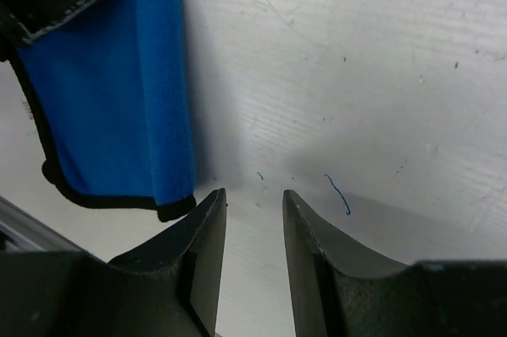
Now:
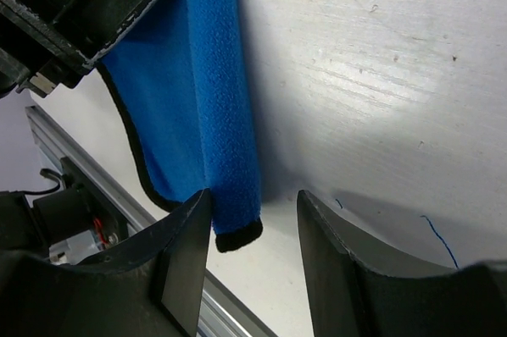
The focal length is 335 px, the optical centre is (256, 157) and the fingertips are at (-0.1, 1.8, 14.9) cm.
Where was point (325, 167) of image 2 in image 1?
[251, 144]
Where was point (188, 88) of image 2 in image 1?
[124, 79]
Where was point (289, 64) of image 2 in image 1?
[222, 62]
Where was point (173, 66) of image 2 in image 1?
[106, 57]
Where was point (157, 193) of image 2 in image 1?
[70, 187]
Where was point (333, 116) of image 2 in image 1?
[258, 102]
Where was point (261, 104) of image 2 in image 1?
[196, 94]
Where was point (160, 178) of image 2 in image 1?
[74, 171]
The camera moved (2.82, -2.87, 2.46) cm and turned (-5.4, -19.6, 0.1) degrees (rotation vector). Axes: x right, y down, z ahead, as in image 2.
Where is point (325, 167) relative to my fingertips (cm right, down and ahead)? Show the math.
Same point in image 1: (251, 144)
Lens distortion: small
With the camera's turn undone = (251, 144) rotated by (5.4, 19.6, -0.1) degrees = (370, 110)
Parallax in y = 110 - 167 = -57 px
Pixels from centre = 110 - 157 = -47 px
Depth = (focal length * move down - pixels from centre * move ahead) / parallax = (335 * (-2.87) - (-47) * 2.46) / (-57) = (-961.45 - (-115.62)) / (-57) = -845.83 / (-57) = 14.8 cm
Right of the camera = (x - centre x) * depth / focal length = (325 - 256) * 14.8 / 335 = 3.0 cm
Down from the camera = (y - centre y) * depth / focal length = (167 - 157) * 14.8 / 335 = 0.4 cm
Offset = (right, down, depth) - fingertips = (3.0, 0.4, 14.8) - (-0.1, 1.8, 14.9) = (3.1, -1.4, -0.1) cm
Would the fingertips close on that exact spot? maybe
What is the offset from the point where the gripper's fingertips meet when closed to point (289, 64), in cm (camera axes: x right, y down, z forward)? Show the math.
Same point in image 1: (222, 62)
Lens distortion: small
With the camera's turn undone = (222, 62) rotated by (5.4, 19.6, -0.1) degrees = (339, 24)
Parallax in x = 339 - 289 = 50 px
Pixels from centre = 339 - 256 = 83 px
Depth = (focal length * move right - pixels from centre * move ahead) / parallax = (335 * 2.82 - 83 * 2.46) / 50 = (944.7 - 204.18) / 50 = 740.52 / 50 = 14.8 cm
Right of the camera = (x - centre x) * depth / focal length = (289 - 256) * 14.8 / 335 = 1.5 cm
Down from the camera = (y - centre y) * depth / focal length = (64 - 157) * 14.8 / 335 = -4.1 cm
Offset = (right, down, depth) - fingertips = (1.5, -4.1, 14.8) - (-0.1, 1.8, 14.9) = (1.6, -5.9, -0.1) cm
Would the fingertips close on that exact spot? no
